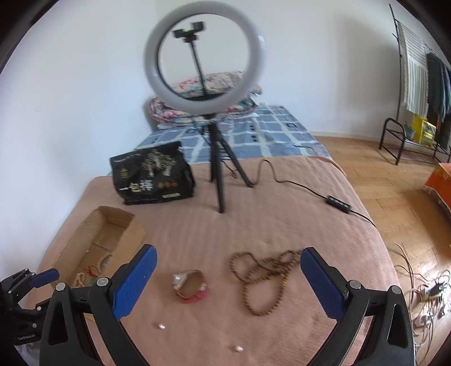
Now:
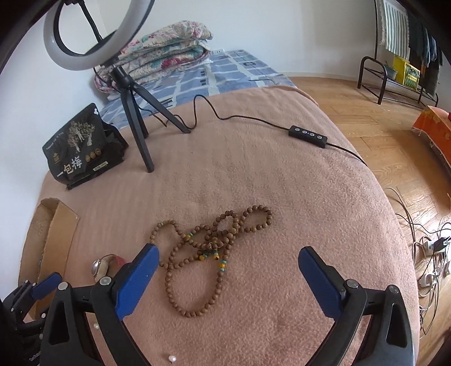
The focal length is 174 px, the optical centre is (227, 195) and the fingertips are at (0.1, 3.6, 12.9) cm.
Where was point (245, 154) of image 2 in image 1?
[297, 213]
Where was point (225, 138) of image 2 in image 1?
[282, 198]
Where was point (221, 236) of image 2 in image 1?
[283, 264]
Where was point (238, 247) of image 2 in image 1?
[294, 272]
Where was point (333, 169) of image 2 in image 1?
[352, 229]
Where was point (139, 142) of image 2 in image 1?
[219, 188]
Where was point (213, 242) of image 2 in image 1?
[279, 268]
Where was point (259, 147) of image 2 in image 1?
[306, 209]
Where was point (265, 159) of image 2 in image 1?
[310, 218]
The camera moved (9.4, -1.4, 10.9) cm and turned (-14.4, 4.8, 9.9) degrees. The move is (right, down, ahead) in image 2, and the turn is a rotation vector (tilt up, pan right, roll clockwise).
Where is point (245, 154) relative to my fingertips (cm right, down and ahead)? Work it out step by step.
Same point in image 1: (297, 213)
Lens distortion: too large to triangulate
Depth by eye ≈ 26.5 cm
Right of the camera ≈ 2.9 cm
Down from the camera ≈ -6.5 cm
From the fingertips = (right, down, depth) - fingertips = (2.9, -6.5, 26.5) - (0.1, 3.6, 12.9) = (2.8, -10.1, 13.6) cm
Is that point where the fingertips would close? no
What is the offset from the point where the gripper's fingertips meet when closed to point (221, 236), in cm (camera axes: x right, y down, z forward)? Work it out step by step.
Same point in image 1: (283, 264)
Lens distortion: too large to triangulate
Depth by eye ≈ 18.9 cm
Right of the camera = (x - centre x) · depth / focal length = (221 - 227) · 18.9 / 174 = -0.7 cm
Down from the camera = (y - centre y) · depth / focal length = (236 - 195) · 18.9 / 174 = 4.5 cm
From the fingertips = (right, down, depth) - fingertips = (-0.7, 4.5, 18.9) - (0.1, 3.6, 12.9) = (-0.8, 0.9, 6.0) cm
Is that point where the fingertips would close? no
